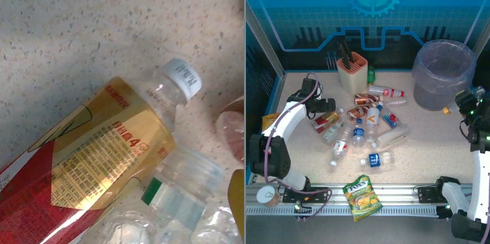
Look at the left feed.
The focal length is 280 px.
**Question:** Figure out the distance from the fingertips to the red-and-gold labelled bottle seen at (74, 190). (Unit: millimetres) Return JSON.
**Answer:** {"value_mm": 67}

